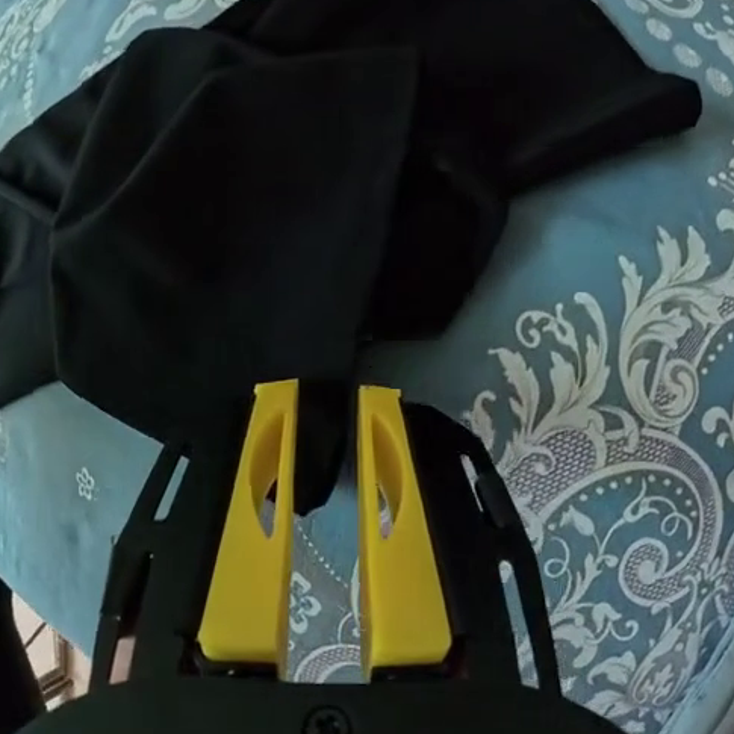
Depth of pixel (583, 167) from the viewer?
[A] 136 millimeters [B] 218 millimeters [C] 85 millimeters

[B]

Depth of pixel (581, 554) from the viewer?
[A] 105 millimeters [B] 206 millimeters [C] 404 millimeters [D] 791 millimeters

[B]

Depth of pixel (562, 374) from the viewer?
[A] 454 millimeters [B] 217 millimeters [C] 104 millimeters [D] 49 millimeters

[B]

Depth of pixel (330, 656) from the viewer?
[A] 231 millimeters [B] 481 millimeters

[A]

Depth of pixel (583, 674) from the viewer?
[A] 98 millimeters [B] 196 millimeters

[B]

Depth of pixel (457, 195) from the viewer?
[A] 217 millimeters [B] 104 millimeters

[A]

